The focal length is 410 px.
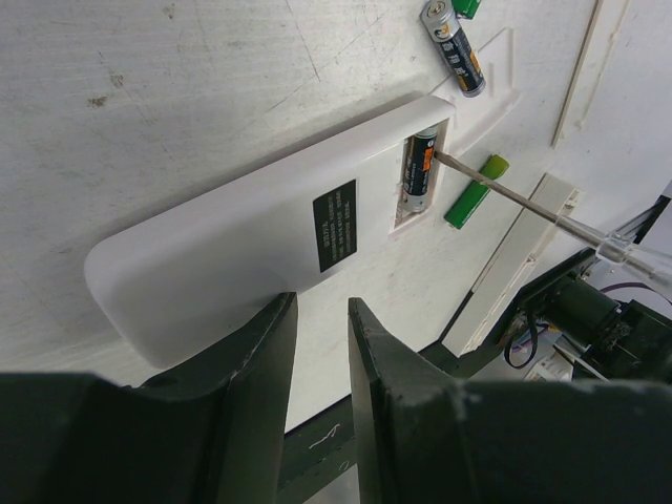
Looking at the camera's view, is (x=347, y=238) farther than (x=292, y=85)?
Yes

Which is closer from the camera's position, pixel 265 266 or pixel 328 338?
pixel 265 266

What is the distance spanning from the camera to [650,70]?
0.29 m

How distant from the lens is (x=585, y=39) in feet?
0.69

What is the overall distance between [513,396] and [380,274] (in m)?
0.18

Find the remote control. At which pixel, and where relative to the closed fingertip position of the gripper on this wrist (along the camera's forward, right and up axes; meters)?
(242, 252), offset (-0.029, -0.022, 0.018)

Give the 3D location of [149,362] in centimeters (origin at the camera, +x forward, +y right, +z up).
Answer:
(12.3, -5.5, -3.2)

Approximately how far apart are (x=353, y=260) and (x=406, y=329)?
0.449ft

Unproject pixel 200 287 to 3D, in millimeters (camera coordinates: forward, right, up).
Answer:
(118, -38, -9)

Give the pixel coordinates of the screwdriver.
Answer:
[525,205]

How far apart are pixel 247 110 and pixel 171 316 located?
62mm

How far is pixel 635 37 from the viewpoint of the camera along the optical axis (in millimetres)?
245

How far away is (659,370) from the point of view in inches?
14.91

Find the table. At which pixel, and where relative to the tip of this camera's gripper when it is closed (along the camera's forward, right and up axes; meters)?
(158, 84), offset (-0.051, -0.037, 0.058)

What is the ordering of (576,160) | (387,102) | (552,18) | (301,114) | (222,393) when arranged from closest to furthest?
(222,393) < (301,114) < (387,102) < (552,18) < (576,160)

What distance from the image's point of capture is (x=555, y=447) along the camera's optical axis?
30 millimetres

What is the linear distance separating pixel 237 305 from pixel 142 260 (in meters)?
0.04

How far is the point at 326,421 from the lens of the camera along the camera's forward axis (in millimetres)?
289

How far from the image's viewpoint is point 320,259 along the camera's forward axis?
14.8cm

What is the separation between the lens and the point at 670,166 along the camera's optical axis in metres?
0.52
